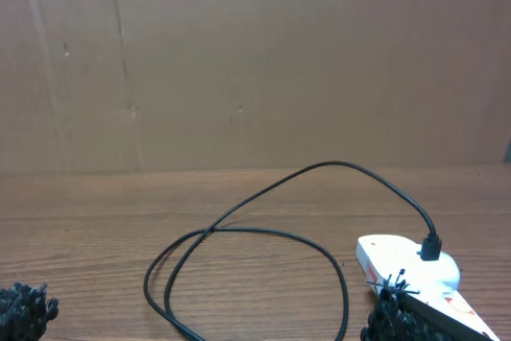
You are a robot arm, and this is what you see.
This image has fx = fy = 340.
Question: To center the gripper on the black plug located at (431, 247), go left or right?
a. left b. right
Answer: b

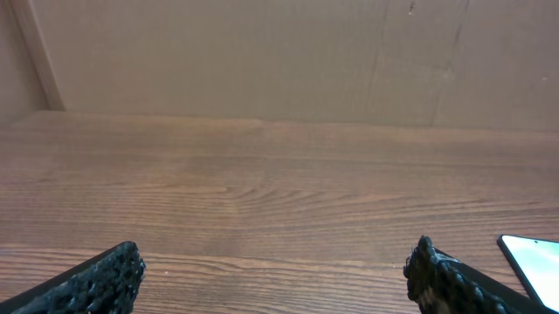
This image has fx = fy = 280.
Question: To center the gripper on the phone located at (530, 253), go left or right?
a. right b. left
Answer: a

